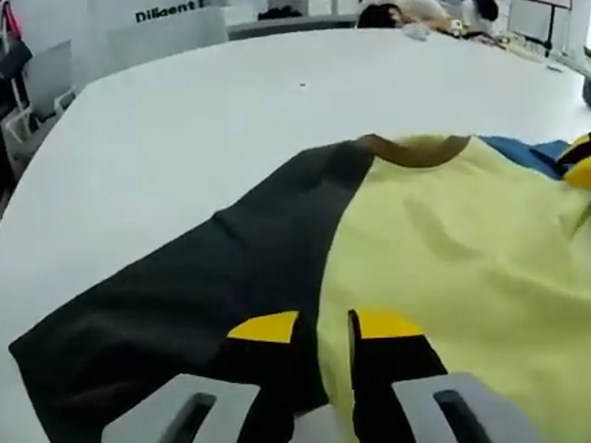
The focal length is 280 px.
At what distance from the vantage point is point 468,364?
0.112m

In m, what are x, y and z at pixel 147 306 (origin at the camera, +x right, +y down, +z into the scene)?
(-0.089, 0.053, 0.149)

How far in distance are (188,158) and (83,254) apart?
5.65 inches

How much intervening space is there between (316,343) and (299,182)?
0.122 meters

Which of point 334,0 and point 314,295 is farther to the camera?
point 334,0

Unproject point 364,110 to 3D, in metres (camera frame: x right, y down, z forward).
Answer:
(0.086, -0.139, 0.328)

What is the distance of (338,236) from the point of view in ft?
0.591

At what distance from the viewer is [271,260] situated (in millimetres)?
171

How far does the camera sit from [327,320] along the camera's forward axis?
141 millimetres

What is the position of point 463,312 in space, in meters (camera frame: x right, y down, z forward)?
(0.092, 0.055, 0.133)

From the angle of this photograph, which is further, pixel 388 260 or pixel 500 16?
pixel 500 16

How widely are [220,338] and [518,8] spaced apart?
5464 mm

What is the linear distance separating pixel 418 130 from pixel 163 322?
30.5cm

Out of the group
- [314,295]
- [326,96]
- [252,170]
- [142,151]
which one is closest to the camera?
[314,295]

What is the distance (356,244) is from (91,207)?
0.799 ft

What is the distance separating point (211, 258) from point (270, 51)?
0.627 m

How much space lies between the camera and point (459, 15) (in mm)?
1717

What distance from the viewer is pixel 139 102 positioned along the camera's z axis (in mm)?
423

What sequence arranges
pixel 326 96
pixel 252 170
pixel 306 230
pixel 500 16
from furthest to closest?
pixel 500 16 → pixel 326 96 → pixel 252 170 → pixel 306 230

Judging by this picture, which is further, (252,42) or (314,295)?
(252,42)

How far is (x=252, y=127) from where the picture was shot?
1.009 feet

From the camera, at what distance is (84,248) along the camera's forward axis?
18.7cm

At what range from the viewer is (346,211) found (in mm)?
195
